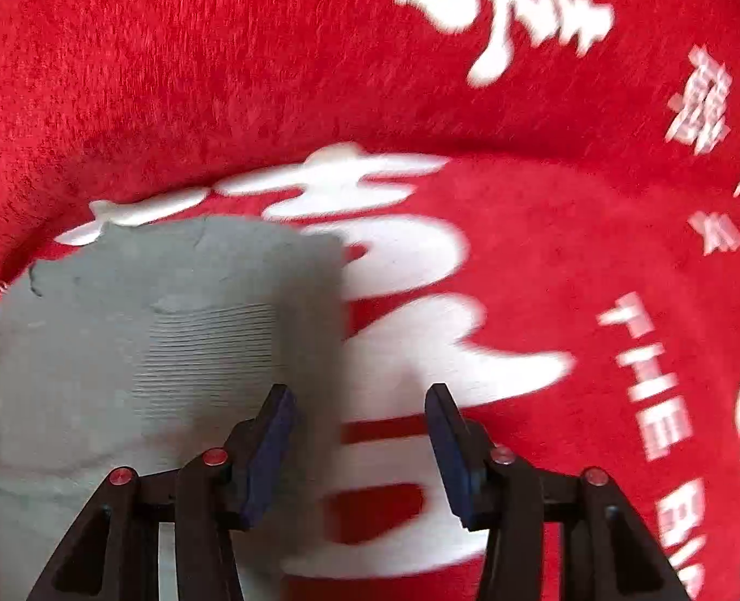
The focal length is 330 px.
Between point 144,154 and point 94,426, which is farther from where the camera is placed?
point 144,154

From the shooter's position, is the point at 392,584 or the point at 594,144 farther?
the point at 594,144

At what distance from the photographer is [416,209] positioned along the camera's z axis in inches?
8.43

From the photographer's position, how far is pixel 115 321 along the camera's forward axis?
15.6 cm

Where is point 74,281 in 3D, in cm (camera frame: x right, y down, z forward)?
(-22.3, -1.7, 18.0)

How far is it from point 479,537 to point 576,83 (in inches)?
12.05

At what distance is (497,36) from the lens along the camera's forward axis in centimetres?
15.7

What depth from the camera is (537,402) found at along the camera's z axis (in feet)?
0.423

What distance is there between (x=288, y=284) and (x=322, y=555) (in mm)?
127

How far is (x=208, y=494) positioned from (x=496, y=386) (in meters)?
0.119

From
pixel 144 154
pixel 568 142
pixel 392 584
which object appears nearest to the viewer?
pixel 392 584

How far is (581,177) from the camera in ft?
0.838

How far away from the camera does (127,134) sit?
0.151 meters

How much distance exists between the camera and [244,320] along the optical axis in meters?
0.156

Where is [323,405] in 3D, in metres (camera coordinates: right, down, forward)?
(-0.019, 0.043, 0.132)

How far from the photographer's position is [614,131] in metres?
0.233

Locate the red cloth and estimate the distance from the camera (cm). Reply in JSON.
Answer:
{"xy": [584, 210], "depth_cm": 22.0}
